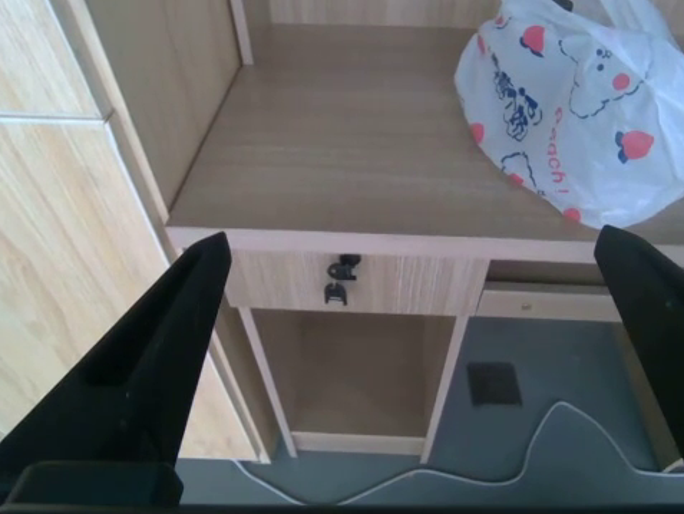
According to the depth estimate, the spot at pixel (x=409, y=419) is 91.4 cm from the camera.
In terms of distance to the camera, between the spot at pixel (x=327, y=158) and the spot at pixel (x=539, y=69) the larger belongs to the spot at pixel (x=327, y=158).
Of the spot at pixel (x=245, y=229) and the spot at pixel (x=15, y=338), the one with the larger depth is the spot at pixel (x=15, y=338).
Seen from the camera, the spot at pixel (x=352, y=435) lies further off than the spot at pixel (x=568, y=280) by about 38.2 cm.
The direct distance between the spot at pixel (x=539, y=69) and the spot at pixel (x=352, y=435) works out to 72.8 cm.
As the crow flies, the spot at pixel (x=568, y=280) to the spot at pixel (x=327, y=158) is 30.6 cm.
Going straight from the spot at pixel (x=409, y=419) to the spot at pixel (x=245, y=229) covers 61.5 cm.
